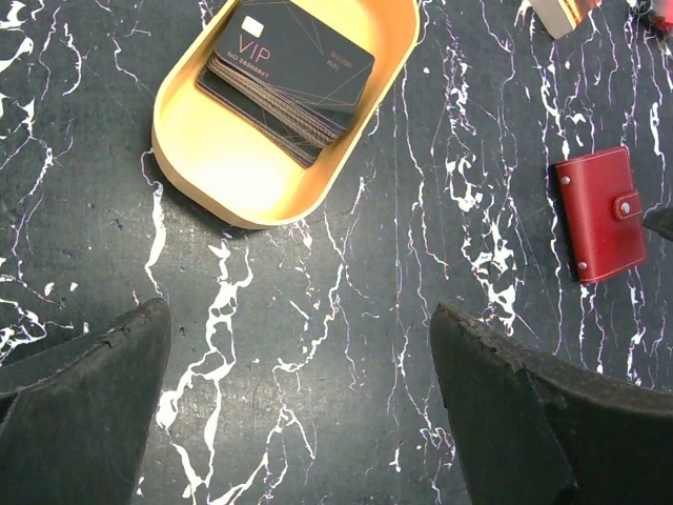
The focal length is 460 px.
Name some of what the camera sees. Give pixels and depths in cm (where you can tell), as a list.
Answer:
- credit cards (289, 68): 26.0 cm
- tan oval tray (185, 158)

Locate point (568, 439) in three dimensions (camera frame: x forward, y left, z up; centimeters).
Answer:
(7.4, -3.7, -3.0)

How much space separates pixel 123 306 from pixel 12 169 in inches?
3.59

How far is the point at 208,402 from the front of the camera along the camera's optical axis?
0.26 m

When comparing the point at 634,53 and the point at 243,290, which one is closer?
the point at 243,290

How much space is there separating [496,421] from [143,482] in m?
0.22

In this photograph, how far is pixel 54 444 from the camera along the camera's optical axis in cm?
7.6

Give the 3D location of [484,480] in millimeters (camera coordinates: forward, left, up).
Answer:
(107, -34, -53)

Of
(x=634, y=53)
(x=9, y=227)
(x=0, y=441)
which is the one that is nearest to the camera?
(x=0, y=441)

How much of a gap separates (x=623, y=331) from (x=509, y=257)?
0.15m

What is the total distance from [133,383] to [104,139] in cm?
18.1

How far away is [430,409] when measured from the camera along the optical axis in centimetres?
32.9

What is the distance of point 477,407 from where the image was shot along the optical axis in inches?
4.33

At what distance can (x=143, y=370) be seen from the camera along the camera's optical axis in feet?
0.39

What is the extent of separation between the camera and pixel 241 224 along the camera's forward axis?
0.26 metres

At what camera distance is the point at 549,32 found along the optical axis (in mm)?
404

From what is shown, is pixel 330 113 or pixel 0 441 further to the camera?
pixel 330 113

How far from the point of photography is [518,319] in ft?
1.22
